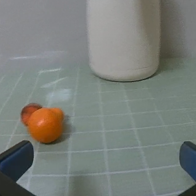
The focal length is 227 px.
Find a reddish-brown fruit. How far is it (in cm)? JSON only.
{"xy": [29, 110], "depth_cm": 25.8}
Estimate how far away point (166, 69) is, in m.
0.43
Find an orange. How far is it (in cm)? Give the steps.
Pixel: (45, 125)
Endpoints: (26, 125), (64, 126)
Size in the image = sqrt((64 - 26)**2 + (126 - 125)**2) = 38 px
Actual size ~ 4.1 cm
Depth = focal length * actual size / size in the image = 227 * 4.1 / 38 = 24.5 cm
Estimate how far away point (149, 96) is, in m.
0.33
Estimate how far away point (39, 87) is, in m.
0.38
